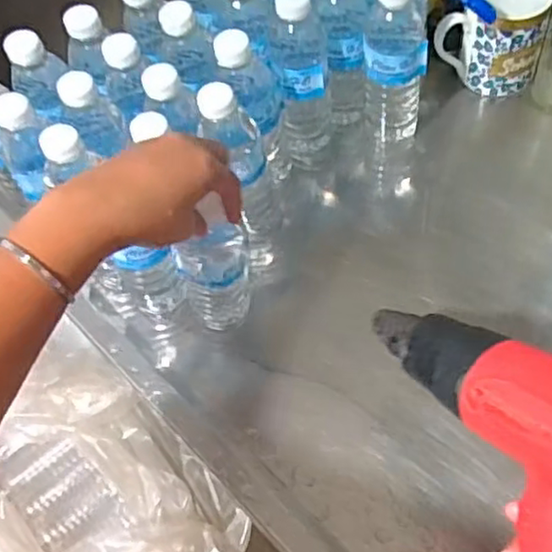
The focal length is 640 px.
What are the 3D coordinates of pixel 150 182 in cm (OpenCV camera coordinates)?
(-7.7, -5.5, 42.4)

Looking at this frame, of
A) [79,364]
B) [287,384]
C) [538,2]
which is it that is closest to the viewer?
[287,384]

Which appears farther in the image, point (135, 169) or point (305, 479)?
point (305, 479)

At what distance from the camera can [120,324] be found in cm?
66.4

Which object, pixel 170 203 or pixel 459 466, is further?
pixel 459 466

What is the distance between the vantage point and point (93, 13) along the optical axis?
663mm

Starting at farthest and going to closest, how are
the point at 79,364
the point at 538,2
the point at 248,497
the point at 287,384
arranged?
the point at 79,364, the point at 538,2, the point at 287,384, the point at 248,497

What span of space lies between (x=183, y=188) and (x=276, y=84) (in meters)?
0.264

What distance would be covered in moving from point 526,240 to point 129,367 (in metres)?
0.516

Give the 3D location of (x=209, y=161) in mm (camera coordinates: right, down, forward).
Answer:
(-43, -74, 457)

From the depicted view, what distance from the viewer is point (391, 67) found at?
0.663 meters

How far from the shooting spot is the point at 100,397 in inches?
37.55

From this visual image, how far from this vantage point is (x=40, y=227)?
1.269 feet

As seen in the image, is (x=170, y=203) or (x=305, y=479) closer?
(x=170, y=203)

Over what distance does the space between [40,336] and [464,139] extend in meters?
0.619

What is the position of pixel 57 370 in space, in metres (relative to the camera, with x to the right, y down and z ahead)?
(-0.302, 0.137, 0.920)

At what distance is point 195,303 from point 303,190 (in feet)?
0.602

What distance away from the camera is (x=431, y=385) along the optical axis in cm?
43.5

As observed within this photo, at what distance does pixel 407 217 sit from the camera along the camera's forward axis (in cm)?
79.5

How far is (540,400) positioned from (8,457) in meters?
0.962

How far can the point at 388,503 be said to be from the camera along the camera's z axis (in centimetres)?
52.9

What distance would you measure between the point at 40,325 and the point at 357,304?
0.347 meters

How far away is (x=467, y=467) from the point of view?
0.537 m
